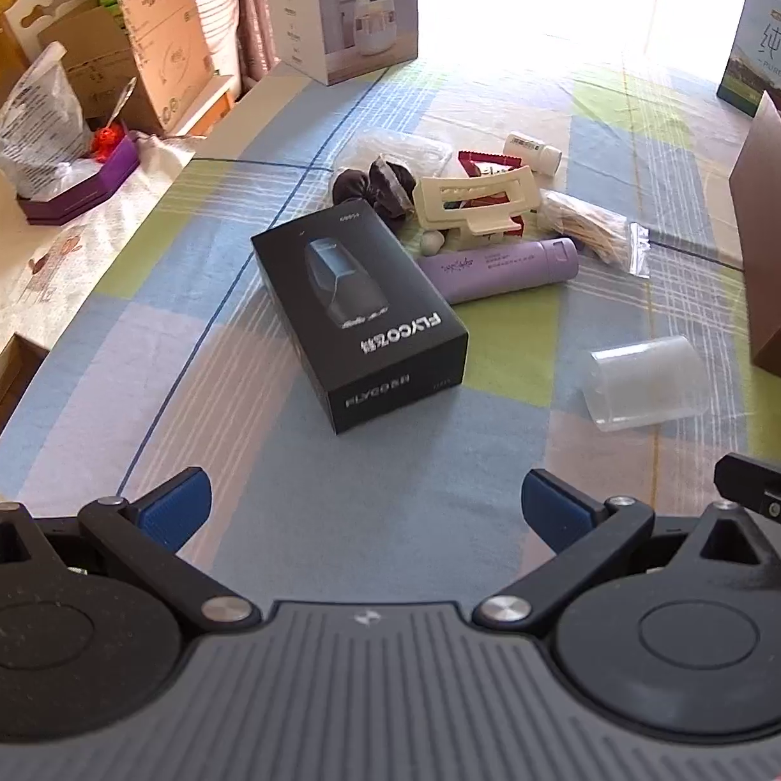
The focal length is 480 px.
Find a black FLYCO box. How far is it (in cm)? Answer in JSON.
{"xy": [377, 341], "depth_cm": 23.2}
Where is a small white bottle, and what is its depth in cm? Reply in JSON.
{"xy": [537, 154], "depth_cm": 34.8}
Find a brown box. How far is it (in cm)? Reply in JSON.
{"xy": [161, 50], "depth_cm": 91.1}
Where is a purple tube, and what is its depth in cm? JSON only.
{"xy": [512, 266], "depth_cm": 28.6}
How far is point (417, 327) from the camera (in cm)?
23.5
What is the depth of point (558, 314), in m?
0.290
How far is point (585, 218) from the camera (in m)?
0.302
